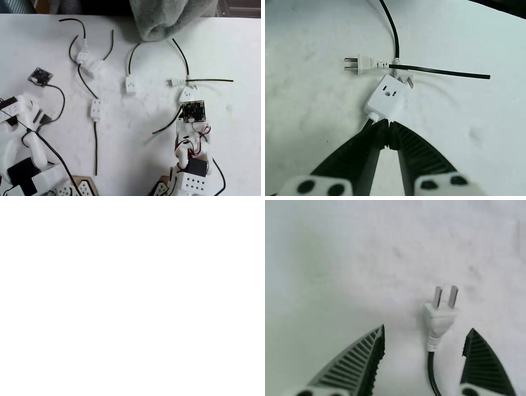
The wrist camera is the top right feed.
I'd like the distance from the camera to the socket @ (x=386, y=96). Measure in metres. 0.218
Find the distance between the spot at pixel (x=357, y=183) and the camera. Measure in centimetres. 7.8
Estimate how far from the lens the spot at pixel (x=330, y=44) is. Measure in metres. 0.252
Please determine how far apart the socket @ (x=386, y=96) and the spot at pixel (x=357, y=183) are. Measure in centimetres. 14.4
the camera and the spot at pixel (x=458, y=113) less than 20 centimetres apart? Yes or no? no
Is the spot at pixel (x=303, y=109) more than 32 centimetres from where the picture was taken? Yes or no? no
